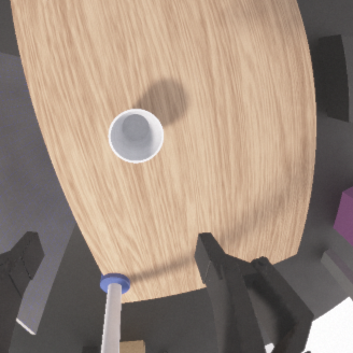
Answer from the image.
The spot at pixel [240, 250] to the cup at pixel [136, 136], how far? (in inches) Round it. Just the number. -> 18
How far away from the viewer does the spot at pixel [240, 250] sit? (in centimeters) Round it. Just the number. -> 58
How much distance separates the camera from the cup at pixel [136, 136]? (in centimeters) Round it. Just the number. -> 40
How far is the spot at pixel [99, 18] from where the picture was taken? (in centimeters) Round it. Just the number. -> 30
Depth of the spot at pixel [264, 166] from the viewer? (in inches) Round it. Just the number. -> 19
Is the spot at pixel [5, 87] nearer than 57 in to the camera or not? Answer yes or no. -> Yes.
